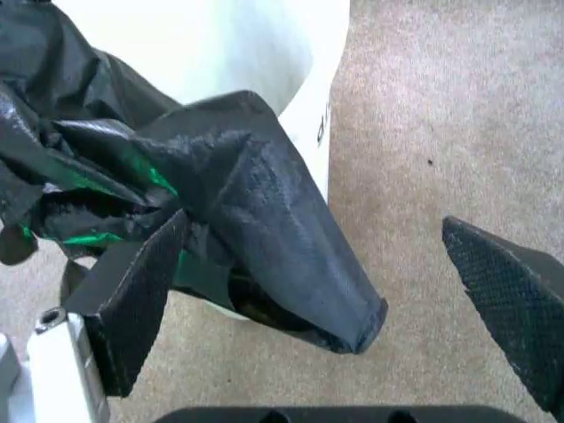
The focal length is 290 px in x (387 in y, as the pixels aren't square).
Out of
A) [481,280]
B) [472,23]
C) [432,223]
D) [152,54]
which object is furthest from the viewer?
[472,23]

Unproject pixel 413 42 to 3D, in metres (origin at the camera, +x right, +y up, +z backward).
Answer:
(0.234, 0.226, -0.512)

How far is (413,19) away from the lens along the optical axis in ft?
1.745

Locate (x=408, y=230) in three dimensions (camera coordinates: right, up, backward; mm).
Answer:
(170, -19, -389)

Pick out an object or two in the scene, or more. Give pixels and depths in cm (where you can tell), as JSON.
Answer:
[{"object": "bag", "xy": [299, 248]}, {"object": "bin", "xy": [265, 42], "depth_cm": 30.7}]

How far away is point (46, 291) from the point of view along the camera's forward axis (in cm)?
47.2

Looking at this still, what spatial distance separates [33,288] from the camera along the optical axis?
47.9 centimetres

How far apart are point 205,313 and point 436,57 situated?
1.595 ft

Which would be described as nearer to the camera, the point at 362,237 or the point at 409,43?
the point at 362,237

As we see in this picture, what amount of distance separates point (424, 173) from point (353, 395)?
0.818 ft

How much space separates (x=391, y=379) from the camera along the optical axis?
328 mm

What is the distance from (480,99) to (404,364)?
328 millimetres

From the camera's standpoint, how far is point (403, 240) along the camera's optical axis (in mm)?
385

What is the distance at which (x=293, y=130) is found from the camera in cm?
14.5

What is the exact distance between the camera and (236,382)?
36.0 centimetres

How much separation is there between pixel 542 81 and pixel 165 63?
21.04 inches

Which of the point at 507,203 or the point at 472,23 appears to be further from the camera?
the point at 472,23

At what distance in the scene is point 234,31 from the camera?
12.53 inches
